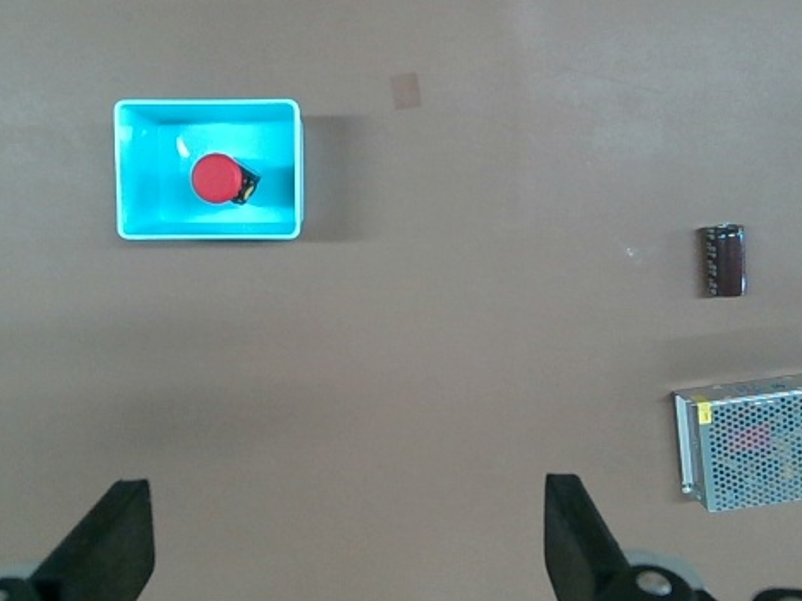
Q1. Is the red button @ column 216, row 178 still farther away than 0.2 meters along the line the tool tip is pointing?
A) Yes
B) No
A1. A

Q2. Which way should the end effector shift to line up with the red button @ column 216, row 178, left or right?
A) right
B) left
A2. B

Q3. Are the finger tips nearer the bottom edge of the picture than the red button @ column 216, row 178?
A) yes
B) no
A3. A

